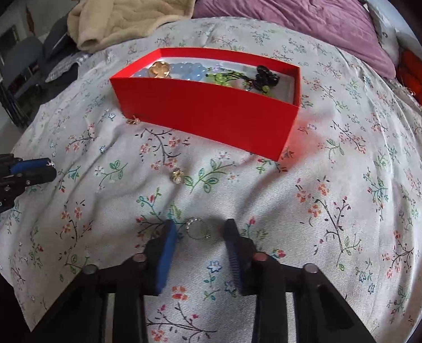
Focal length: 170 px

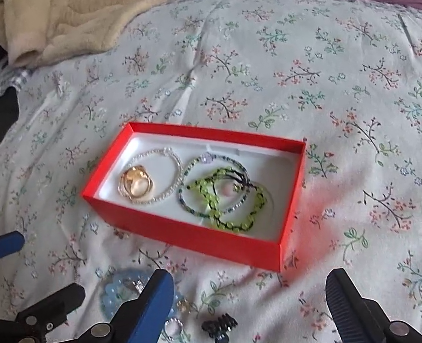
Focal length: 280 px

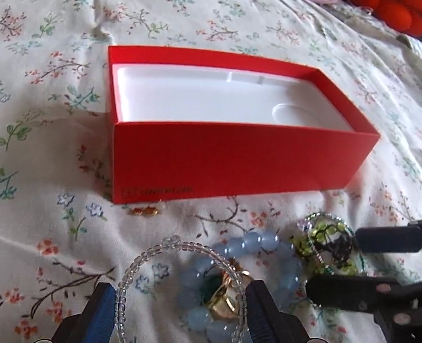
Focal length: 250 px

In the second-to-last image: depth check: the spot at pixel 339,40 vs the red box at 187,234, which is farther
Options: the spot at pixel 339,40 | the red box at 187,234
the spot at pixel 339,40
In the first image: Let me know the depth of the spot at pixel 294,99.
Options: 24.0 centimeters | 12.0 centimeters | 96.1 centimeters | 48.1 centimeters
12.0 centimeters
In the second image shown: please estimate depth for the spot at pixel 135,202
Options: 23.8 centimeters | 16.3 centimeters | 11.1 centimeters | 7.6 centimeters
23.8 centimeters
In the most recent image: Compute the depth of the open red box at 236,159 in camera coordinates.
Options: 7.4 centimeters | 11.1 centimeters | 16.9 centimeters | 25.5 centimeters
16.9 centimeters
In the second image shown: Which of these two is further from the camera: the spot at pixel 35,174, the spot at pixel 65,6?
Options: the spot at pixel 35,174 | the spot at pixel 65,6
the spot at pixel 65,6
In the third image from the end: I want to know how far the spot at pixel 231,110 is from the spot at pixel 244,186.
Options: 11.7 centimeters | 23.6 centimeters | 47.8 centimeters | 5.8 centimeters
5.8 centimeters
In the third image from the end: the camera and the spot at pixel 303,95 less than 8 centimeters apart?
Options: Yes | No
No
